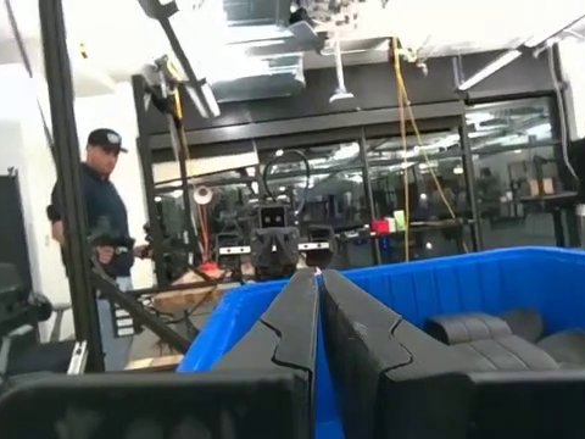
Based on this photo, what's the distance between point <174, 316> and the table at <188, 296>? Answer: 0.1m
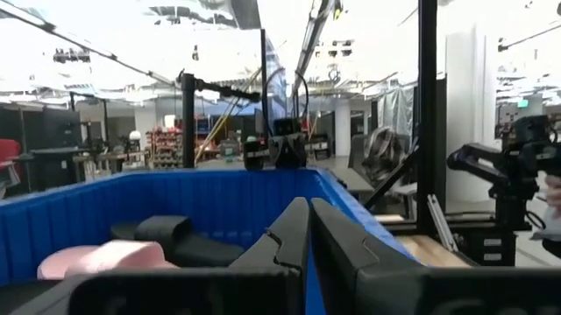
Based on this photo, what's the distance between point <191, 192> and point <193, 258>? Answer: 0.2m
